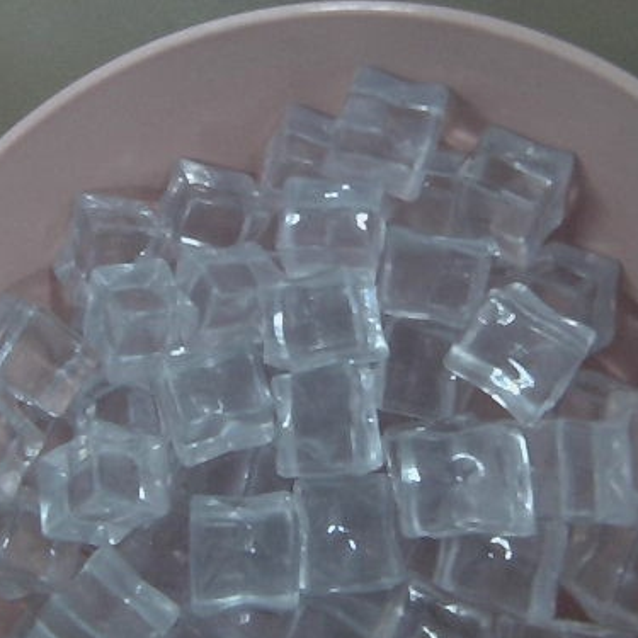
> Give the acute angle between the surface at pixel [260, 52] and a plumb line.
12°
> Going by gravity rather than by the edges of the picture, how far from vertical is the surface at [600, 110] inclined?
8°
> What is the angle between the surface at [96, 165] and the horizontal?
74°
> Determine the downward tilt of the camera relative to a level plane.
71°
